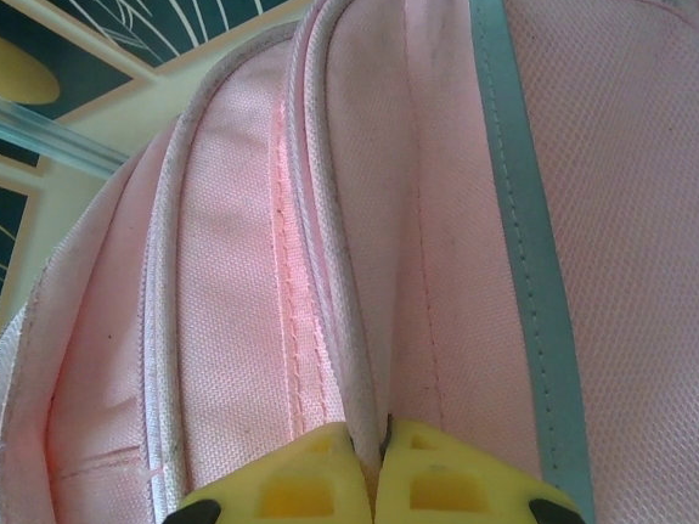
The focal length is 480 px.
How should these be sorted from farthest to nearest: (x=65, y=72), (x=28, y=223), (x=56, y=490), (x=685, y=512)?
1. (x=28, y=223)
2. (x=65, y=72)
3. (x=56, y=490)
4. (x=685, y=512)

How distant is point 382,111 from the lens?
101mm

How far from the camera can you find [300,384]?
0.336ft

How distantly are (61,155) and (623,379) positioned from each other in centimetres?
82.0

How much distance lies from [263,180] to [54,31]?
1.763 ft

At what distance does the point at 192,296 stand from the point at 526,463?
0.080m

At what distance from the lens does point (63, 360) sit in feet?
0.464

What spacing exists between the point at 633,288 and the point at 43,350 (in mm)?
151

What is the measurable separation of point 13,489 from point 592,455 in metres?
0.142

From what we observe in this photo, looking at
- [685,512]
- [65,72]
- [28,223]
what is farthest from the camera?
[28,223]

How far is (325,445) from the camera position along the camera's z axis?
7.8 centimetres

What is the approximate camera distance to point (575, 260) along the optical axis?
0.308 ft

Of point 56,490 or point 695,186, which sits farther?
point 56,490

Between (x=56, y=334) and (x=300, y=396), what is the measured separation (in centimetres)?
8.3

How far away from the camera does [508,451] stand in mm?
90

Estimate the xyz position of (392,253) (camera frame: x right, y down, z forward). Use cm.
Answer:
(0.8, -0.2, 9.5)

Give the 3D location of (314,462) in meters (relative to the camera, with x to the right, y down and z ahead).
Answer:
(-0.005, 0.031, 0.072)

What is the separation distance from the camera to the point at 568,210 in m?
0.095

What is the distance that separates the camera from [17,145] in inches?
27.37

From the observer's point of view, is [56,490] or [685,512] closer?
[685,512]

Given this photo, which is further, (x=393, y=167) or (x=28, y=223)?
(x=28, y=223)

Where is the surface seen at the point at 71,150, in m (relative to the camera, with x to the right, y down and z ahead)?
(-0.421, -0.169, 0.733)

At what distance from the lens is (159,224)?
11.6 centimetres
